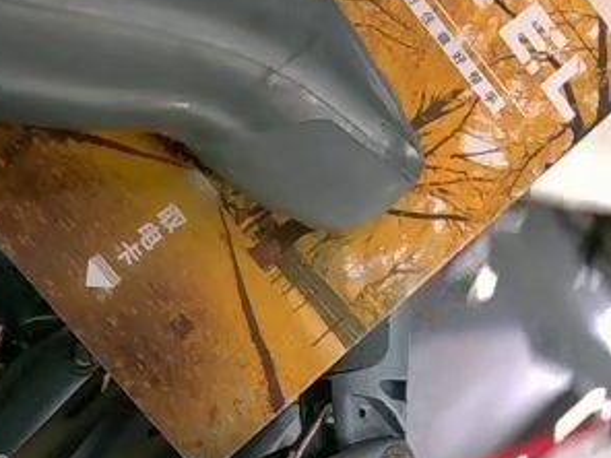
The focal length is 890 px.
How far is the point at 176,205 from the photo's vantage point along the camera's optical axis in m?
0.121

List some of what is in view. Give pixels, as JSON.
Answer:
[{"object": "room key", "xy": [382, 263]}]

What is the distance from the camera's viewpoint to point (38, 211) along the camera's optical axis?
0.400 ft

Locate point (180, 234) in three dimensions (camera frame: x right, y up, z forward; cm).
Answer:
(-1.7, -0.1, 12.1)

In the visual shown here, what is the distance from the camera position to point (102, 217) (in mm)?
121

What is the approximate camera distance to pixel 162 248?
120 millimetres

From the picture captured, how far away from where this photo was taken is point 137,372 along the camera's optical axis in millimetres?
119

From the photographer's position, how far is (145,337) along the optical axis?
11.9 centimetres

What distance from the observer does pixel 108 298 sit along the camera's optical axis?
0.120 meters

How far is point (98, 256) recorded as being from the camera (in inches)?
4.75
